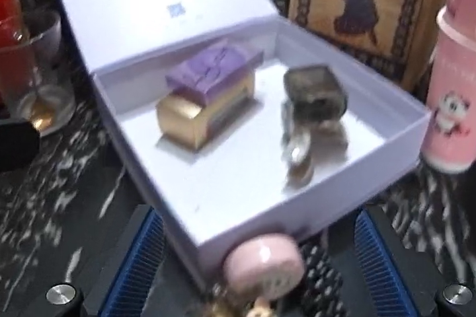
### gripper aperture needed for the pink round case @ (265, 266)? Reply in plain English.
About 5.0 cm across.

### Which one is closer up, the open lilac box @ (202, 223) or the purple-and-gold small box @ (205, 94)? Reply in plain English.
Looks like the open lilac box.

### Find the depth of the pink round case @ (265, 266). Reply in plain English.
Estimated at 22.3 cm.

